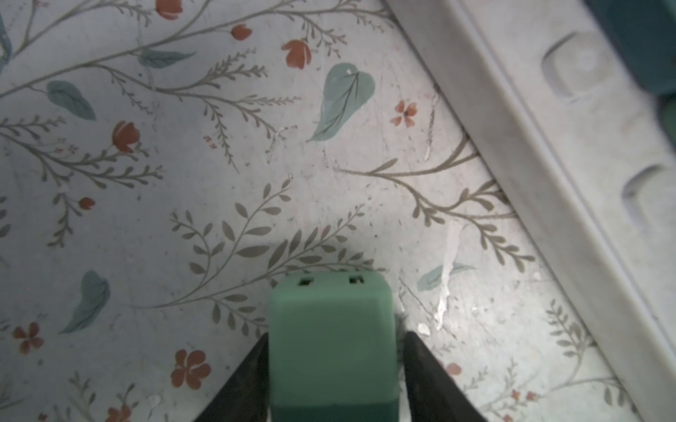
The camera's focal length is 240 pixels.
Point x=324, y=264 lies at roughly 10 cm from the camera.
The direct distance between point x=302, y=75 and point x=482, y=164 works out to 8 cm.
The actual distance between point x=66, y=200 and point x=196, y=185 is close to 5 cm.
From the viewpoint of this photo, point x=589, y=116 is 7 cm away.
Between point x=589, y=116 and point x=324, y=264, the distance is 9 cm.
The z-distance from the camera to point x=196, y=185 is 10 cm.
